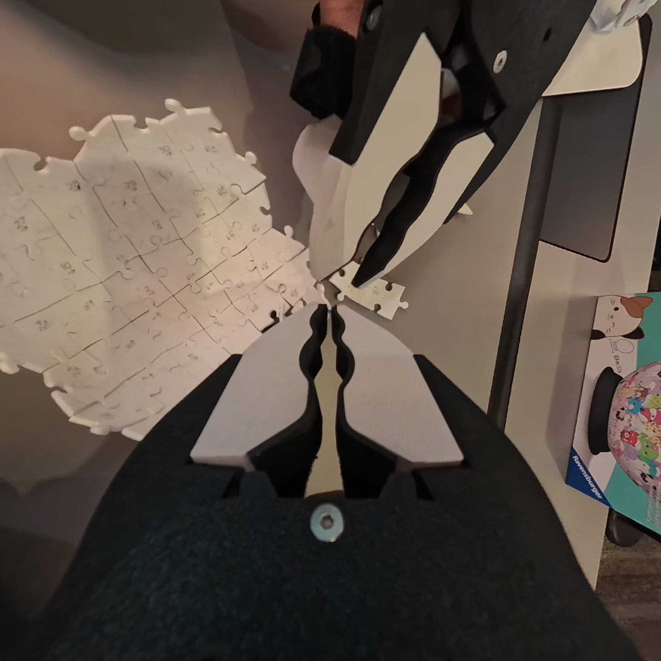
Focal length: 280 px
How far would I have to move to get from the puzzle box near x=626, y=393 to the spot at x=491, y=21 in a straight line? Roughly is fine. ~304 millimetres
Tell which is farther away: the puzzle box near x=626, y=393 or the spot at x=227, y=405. the puzzle box near x=626, y=393
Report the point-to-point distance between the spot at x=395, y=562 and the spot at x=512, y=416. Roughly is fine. ~269 millimetres
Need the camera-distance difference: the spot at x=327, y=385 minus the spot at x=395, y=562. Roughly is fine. ~166 millimetres
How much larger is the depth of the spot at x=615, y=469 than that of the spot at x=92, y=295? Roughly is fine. ~103 millimetres
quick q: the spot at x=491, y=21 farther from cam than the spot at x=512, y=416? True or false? false
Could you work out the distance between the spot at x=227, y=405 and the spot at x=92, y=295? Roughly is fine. ~118 millimetres
